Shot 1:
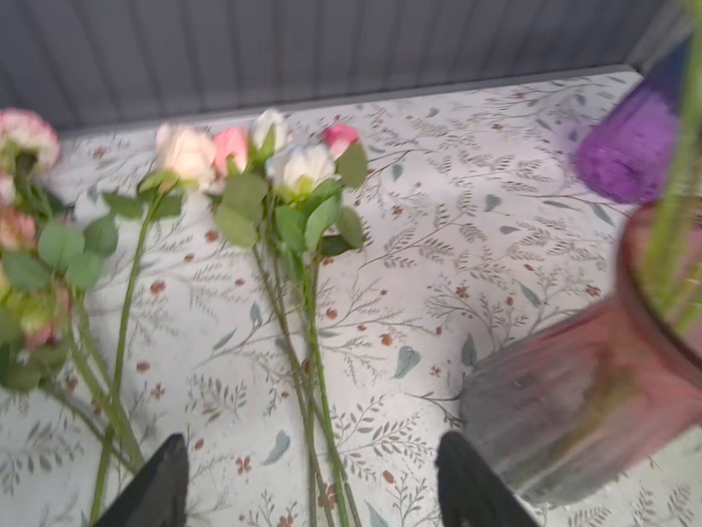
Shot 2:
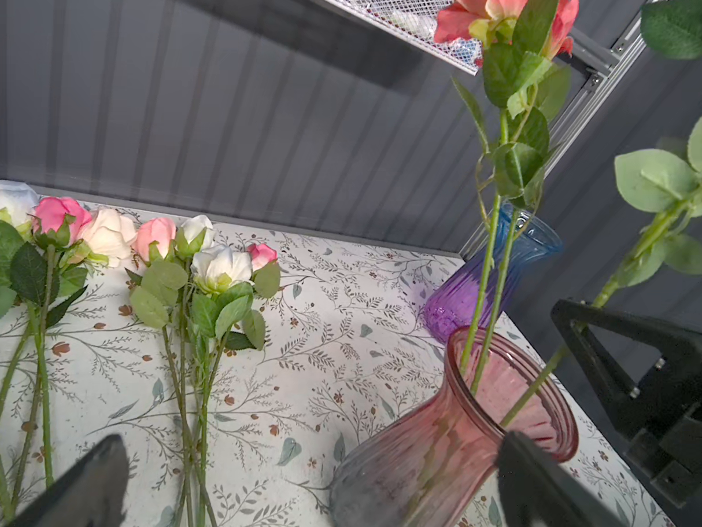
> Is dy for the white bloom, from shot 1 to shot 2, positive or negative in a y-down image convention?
positive
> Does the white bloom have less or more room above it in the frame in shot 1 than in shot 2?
less
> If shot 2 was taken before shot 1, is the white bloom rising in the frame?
yes
